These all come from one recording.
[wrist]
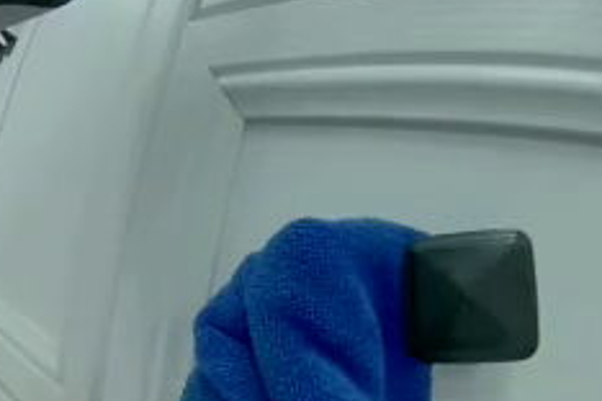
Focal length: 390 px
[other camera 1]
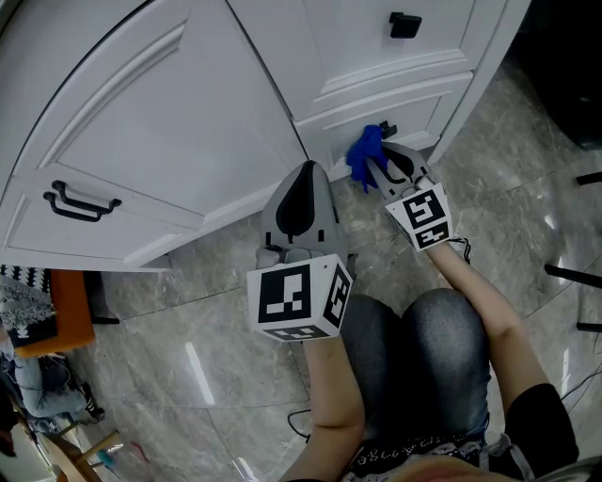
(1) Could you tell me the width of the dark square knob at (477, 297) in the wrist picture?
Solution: 3.0 centimeters
